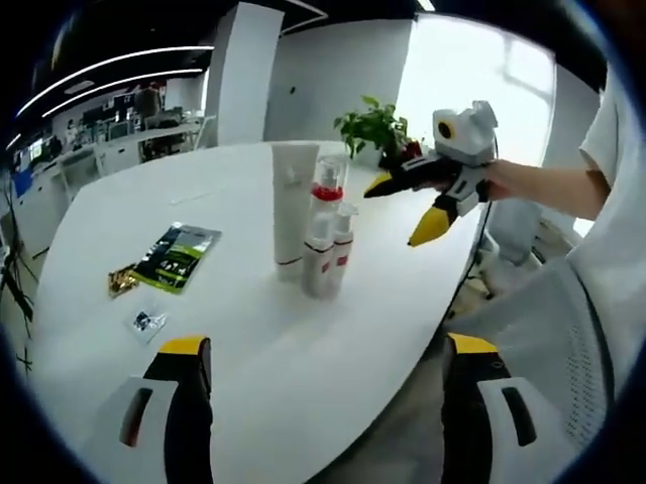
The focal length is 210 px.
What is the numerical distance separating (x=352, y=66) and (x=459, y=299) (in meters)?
2.90

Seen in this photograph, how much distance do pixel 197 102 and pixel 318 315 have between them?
6.08 meters

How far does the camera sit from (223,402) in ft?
0.48

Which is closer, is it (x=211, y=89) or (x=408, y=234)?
(x=408, y=234)

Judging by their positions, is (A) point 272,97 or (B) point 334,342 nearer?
(B) point 334,342

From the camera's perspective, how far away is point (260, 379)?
0.592 ft

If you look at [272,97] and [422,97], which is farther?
[272,97]

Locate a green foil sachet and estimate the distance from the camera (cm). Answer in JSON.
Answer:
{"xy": [179, 257], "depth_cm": 29.3}

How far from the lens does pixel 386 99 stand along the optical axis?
2079 mm

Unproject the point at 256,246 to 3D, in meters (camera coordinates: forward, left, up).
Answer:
(0.357, 0.122, -0.009)

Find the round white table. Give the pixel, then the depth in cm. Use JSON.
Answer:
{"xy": [253, 343], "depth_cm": 21.4}

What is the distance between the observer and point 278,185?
0.731ft

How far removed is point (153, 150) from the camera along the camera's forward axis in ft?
7.04

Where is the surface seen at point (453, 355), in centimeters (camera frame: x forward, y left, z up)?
(7.9, -6.1, -5.5)

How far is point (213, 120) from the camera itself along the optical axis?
148.9 centimetres

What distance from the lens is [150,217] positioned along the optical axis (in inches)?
14.40

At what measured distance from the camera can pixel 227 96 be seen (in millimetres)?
2034

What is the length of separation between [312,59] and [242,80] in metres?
1.12

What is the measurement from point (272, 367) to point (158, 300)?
183mm
